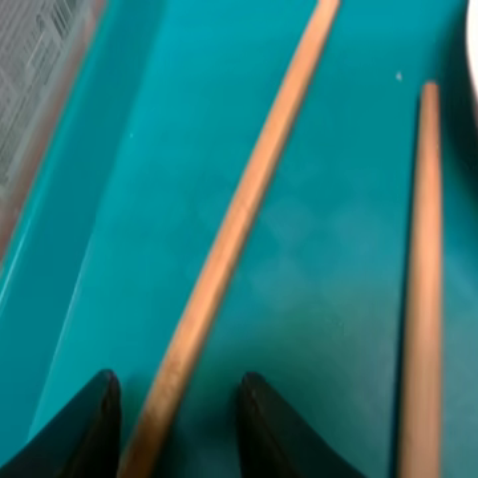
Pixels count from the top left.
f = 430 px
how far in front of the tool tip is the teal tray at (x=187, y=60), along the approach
0.09 metres

